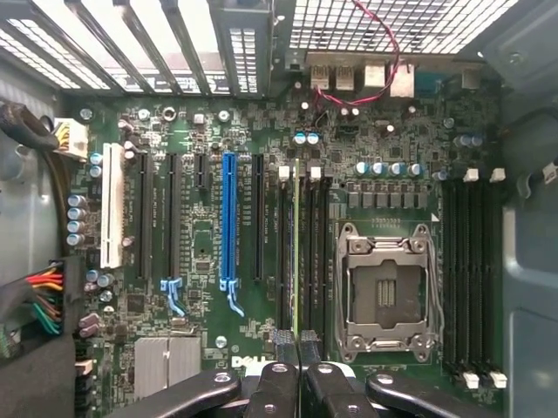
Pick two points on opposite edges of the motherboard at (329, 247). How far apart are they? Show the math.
Physical size ≈ 31.6 cm
Endpoints: (73, 252), (498, 244)
Size in pixels = √((498 − 73)² + (252 − 244)²) = 425 px
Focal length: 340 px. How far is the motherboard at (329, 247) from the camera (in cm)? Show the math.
Distance = focal length × physical size / size in pixels = 340 × 31.6 / 425 = 25.3 cm
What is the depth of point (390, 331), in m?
0.250
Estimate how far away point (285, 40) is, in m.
0.210
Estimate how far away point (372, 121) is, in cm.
25.9
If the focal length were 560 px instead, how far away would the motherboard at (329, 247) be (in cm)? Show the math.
Distance = focal length × physical size / size in pixels = 560 × 31.6 / 425 = 41.6 cm
